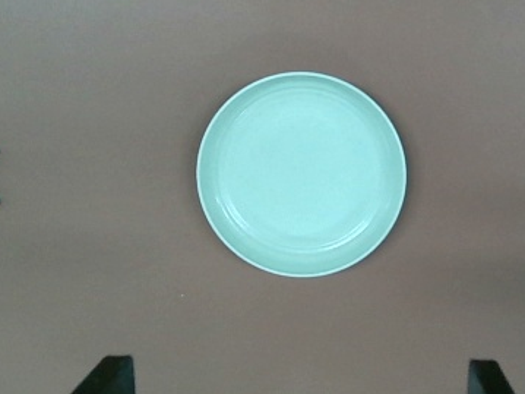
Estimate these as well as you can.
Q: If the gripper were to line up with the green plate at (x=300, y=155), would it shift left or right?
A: left
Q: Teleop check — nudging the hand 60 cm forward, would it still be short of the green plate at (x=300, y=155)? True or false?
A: false
